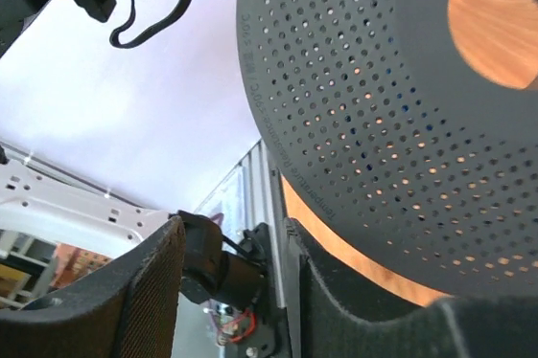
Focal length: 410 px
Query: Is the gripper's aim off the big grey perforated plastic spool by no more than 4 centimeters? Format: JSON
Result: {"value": false}
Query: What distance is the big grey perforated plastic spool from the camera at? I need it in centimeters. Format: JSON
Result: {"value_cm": 13.1}
